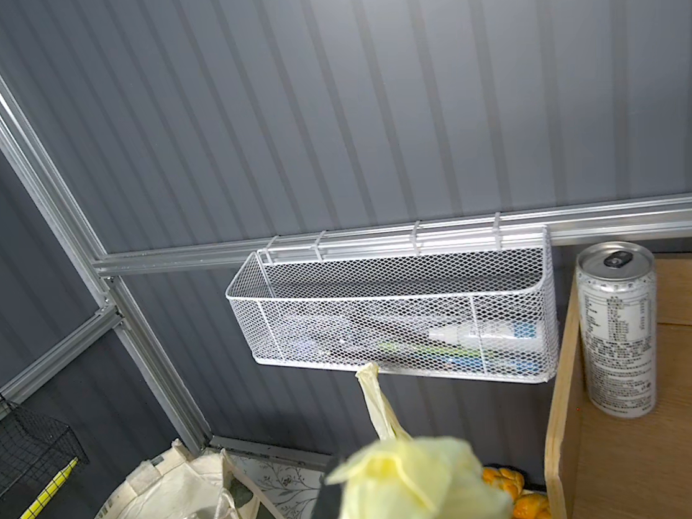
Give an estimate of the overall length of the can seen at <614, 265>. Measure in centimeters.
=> 14.9 cm
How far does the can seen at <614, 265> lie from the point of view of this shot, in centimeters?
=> 34.0 cm
